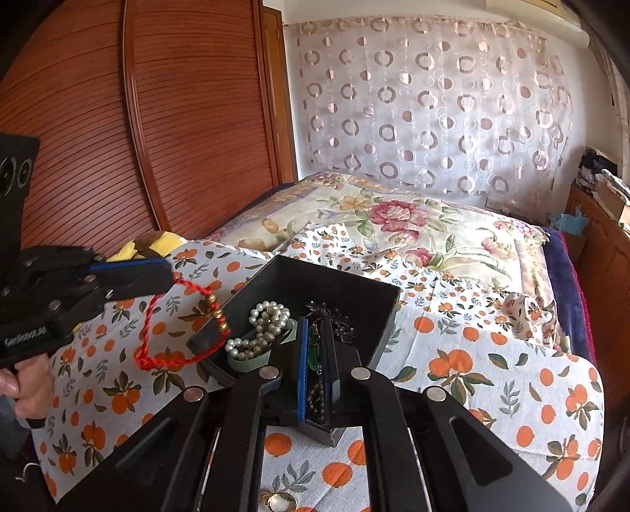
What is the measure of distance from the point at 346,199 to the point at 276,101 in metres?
1.306

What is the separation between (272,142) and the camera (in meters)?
1.170

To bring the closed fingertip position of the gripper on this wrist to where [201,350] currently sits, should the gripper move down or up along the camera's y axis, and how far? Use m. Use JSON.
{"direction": "down", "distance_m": 0.030}

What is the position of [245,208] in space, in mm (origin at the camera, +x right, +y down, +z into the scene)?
(-332, -283, 1135)

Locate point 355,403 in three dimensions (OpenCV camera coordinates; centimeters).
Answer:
(1.4, 4.6, 7.1)

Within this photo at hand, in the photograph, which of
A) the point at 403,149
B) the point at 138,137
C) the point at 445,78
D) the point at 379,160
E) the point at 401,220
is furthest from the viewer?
the point at 379,160

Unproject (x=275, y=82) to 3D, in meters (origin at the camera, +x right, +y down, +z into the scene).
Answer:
(-0.322, -1.554, 1.613)

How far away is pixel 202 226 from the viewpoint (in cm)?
96.8

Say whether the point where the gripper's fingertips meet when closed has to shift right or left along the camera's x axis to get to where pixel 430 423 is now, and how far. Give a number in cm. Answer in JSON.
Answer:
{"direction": "right", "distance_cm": 3.5}

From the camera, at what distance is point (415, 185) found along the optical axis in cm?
178.8

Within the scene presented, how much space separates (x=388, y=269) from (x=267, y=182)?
868 mm

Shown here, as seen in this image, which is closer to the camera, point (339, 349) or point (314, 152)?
point (339, 349)

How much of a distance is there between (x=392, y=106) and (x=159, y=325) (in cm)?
196.6

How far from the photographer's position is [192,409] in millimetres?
58

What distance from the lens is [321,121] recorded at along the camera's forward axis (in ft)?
6.118

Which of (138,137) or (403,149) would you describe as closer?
(138,137)

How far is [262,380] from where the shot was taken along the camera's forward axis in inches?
2.91

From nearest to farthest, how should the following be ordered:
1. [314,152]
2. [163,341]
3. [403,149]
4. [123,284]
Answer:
1. [123,284]
2. [163,341]
3. [403,149]
4. [314,152]

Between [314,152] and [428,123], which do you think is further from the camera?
[314,152]

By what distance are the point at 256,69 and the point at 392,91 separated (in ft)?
3.553

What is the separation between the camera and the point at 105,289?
8.7 cm

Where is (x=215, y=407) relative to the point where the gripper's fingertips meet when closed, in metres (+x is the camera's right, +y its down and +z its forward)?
(-0.034, 0.010, -0.063)

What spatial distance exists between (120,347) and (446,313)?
0.659 m

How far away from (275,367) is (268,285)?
15.9cm

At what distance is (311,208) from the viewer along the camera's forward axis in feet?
3.423

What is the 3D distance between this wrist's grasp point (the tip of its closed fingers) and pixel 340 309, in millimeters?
101

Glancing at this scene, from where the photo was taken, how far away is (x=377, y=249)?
0.812 meters
